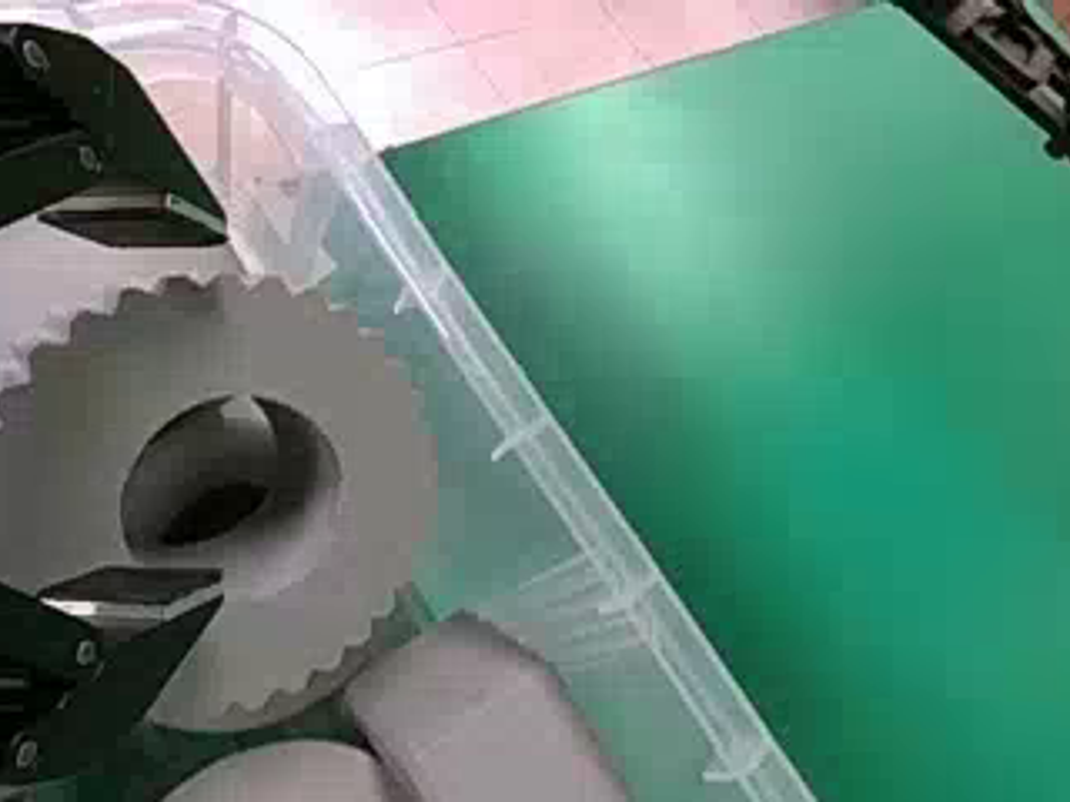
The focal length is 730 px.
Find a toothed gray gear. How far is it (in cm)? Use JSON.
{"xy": [185, 342], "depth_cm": 15.6}
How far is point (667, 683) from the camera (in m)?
0.175
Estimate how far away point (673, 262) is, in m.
0.407
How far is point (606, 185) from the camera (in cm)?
41.0
